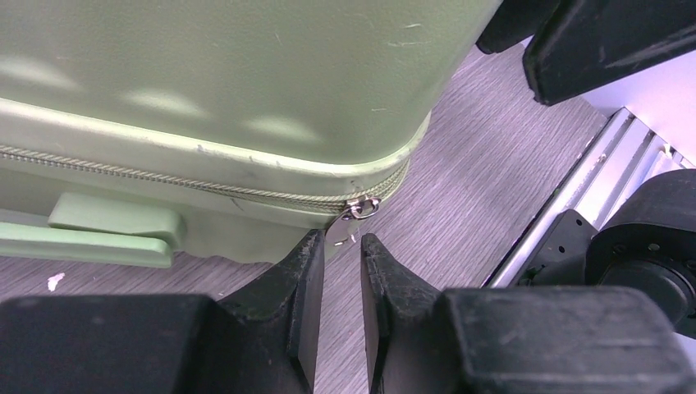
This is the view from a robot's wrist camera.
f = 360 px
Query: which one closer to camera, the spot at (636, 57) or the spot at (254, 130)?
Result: The spot at (636, 57).
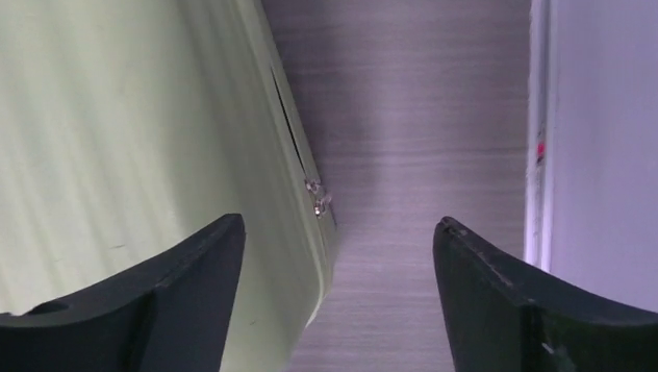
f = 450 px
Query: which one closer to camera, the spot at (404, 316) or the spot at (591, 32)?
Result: The spot at (591, 32).
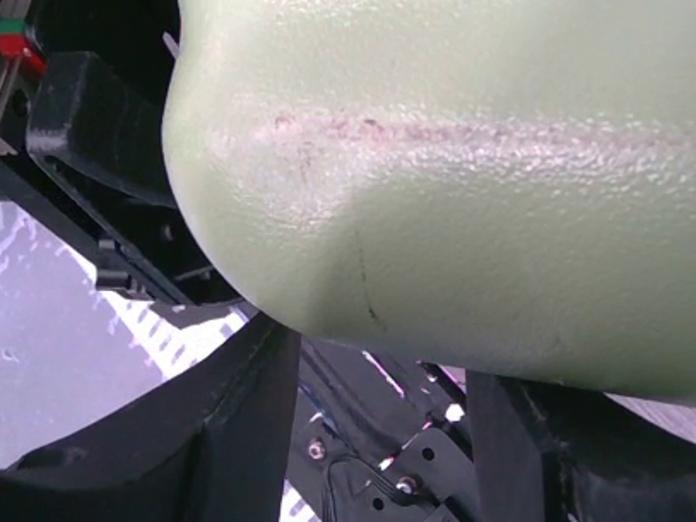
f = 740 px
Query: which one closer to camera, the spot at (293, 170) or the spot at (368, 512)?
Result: The spot at (293, 170).
